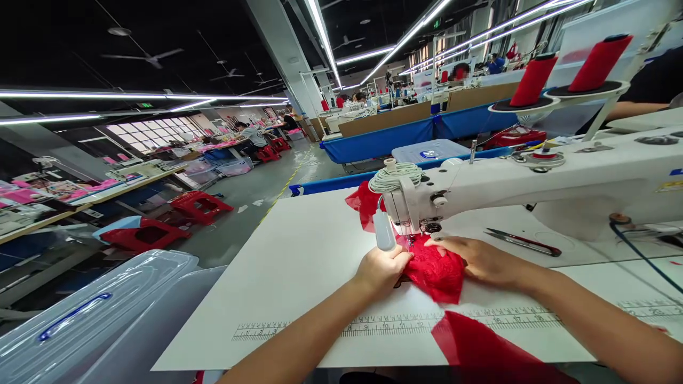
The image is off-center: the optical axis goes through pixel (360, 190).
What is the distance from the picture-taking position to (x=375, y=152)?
5.901 ft

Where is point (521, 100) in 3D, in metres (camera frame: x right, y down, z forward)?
(0.368, -0.273, 0.387)

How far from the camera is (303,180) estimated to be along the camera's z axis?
3.272 metres

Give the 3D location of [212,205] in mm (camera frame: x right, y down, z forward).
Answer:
(-2331, 317, 2674)

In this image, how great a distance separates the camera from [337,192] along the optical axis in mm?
648

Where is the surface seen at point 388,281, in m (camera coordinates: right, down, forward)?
(0.044, 0.191, 0.268)

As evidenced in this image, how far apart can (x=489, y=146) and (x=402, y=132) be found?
43.13 inches

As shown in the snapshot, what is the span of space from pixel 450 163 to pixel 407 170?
0.130m

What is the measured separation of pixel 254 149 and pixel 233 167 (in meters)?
0.899

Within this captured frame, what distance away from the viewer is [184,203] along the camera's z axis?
2375 millimetres

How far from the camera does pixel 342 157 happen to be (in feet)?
5.823

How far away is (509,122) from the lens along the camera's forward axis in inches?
94.83

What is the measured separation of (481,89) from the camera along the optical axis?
1633 mm

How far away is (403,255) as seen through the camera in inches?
11.61

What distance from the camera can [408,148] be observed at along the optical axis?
1282mm
